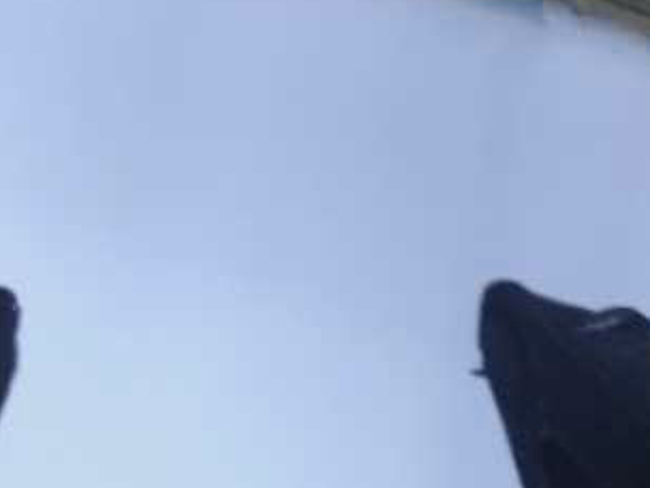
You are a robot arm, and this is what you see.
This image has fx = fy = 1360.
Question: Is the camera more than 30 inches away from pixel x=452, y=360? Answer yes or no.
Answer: No

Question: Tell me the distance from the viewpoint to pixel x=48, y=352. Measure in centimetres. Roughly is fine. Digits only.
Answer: 30

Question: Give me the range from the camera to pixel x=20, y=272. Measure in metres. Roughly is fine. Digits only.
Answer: 0.30

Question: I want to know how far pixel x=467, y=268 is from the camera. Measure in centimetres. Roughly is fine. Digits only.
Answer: 29

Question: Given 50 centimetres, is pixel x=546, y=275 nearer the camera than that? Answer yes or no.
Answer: Yes

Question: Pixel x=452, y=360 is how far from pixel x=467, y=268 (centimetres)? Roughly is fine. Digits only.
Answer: 2

